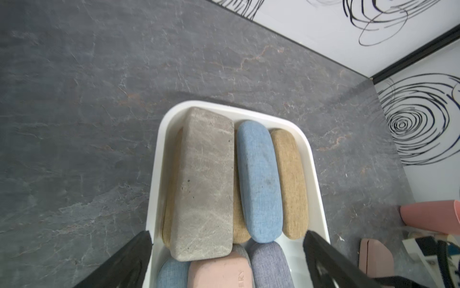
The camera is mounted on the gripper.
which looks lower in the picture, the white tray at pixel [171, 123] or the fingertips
The fingertips are lower in the picture.
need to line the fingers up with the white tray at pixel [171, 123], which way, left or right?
Hmm, left.
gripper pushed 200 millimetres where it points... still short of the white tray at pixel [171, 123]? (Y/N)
N
